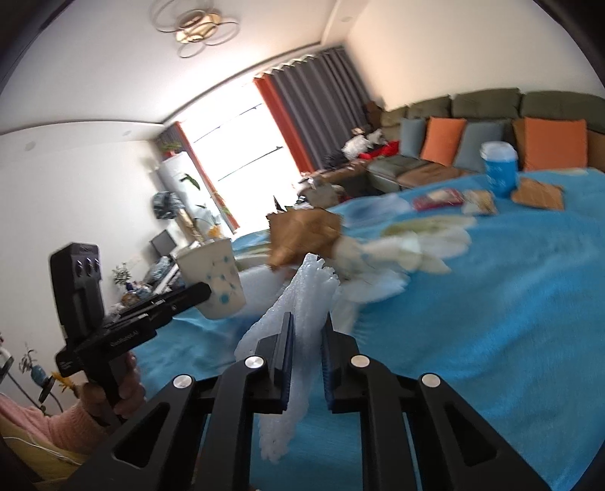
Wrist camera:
> camera distance: the surface at [174, 269] less than the surface at [231, 334]? Yes or no?
No
> camera distance: the surface at [223, 96] less than the surface at [471, 96]? Yes or no?
No
> camera distance: the surface at [329, 334] less than the surface at [297, 74]? Yes or no?
Yes
> How far from the camera would you say the surface at [356, 215] is (cm)? Reply in plain English.
About 41.9 centimetres.
